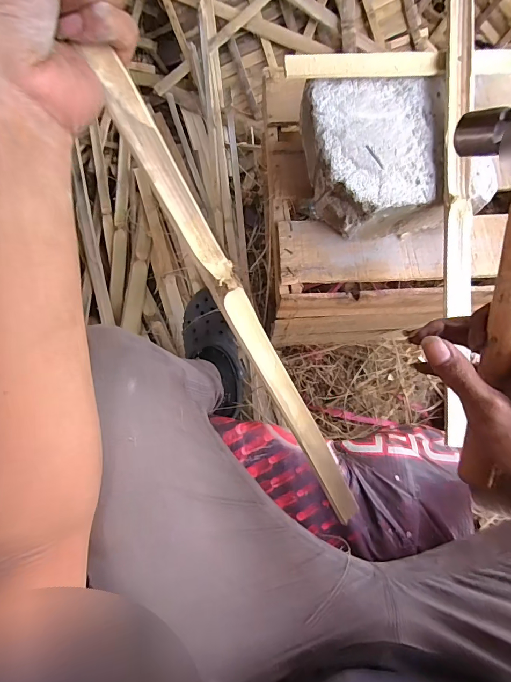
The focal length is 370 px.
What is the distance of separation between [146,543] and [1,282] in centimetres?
21.5

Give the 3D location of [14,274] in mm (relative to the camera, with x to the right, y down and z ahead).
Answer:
(-114, -31, 173)

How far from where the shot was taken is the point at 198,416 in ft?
1.066

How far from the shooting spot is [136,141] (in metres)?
0.201

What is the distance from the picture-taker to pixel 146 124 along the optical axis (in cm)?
20.3

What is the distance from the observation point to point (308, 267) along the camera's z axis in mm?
483

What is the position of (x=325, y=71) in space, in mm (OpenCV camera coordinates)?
(80, -311, 424)

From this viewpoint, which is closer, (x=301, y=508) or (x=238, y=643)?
(x=238, y=643)

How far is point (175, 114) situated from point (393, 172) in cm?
63.9

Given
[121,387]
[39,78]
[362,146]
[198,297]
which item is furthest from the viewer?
[198,297]

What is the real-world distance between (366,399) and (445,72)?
22.07 inches

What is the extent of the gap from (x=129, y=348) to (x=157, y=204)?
619 mm

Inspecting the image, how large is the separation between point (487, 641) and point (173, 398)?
14.43 inches

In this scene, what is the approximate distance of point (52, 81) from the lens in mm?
161

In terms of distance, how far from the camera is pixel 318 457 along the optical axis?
0.301 meters

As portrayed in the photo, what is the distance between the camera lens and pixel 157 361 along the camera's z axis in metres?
0.315

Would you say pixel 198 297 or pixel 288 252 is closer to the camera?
pixel 288 252

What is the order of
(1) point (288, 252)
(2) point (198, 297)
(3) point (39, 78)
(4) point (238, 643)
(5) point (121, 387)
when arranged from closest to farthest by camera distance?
(3) point (39, 78) → (5) point (121, 387) → (4) point (238, 643) → (1) point (288, 252) → (2) point (198, 297)

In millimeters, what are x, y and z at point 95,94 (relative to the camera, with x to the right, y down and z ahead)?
(-79, -123, 182)

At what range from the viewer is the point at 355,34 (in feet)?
2.552

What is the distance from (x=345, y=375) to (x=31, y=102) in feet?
2.330

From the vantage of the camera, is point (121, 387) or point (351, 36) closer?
point (121, 387)

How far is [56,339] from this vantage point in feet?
0.638
